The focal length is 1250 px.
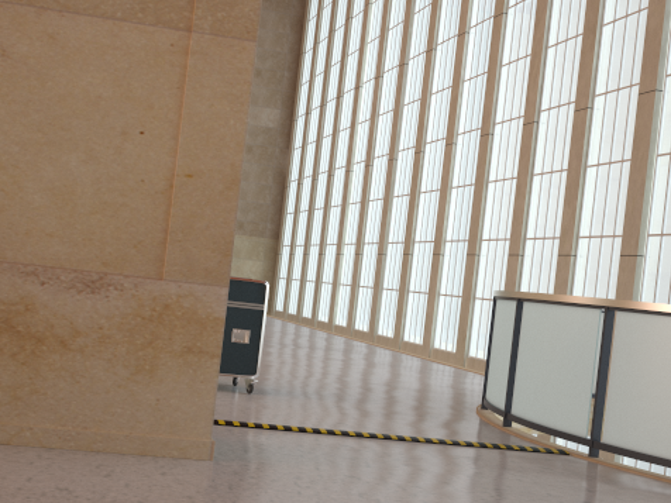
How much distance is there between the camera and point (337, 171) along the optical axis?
54.6 meters

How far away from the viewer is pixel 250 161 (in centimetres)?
6506

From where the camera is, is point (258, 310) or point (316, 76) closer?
point (258, 310)

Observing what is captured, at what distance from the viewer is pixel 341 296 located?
5109cm

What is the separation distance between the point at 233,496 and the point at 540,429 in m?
6.71

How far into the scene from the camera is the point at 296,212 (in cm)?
6156

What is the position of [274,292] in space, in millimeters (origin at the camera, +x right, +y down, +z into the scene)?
(-3185, 2132, 64825)

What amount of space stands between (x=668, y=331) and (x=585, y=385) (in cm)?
146

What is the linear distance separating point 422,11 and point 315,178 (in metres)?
15.1

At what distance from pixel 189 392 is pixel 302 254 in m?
49.5

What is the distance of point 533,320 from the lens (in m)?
15.4

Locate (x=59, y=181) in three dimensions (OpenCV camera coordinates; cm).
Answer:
(-223, -57, 1013)

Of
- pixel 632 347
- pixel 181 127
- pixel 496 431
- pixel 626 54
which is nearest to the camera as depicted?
pixel 181 127

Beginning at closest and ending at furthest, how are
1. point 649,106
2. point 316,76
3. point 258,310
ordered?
point 258,310 → point 649,106 → point 316,76

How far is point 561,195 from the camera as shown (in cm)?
3070

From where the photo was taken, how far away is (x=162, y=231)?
10323 mm

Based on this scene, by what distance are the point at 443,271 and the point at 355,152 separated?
1398 cm

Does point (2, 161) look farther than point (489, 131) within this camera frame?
No

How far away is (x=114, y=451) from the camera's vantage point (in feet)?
33.4

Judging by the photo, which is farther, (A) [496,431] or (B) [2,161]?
(A) [496,431]

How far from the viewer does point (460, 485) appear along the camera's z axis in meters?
10.6

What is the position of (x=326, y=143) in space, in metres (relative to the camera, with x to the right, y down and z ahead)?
(-0.42, -4.99, 57.53)

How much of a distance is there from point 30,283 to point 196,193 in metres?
1.53
